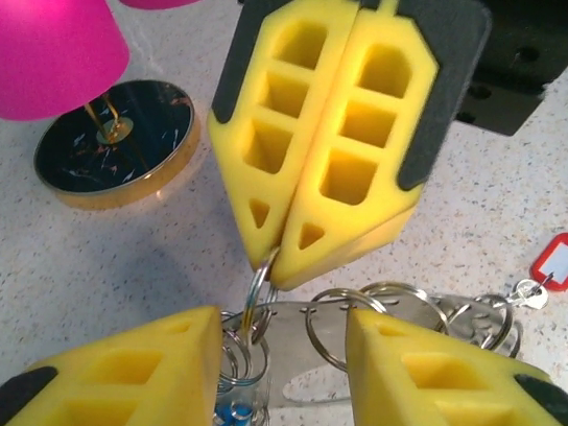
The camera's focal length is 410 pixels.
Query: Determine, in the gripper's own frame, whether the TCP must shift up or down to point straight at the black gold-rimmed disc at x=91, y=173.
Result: down
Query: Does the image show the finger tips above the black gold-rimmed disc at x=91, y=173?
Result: no
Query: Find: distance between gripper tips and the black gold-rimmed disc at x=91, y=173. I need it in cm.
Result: 30.6
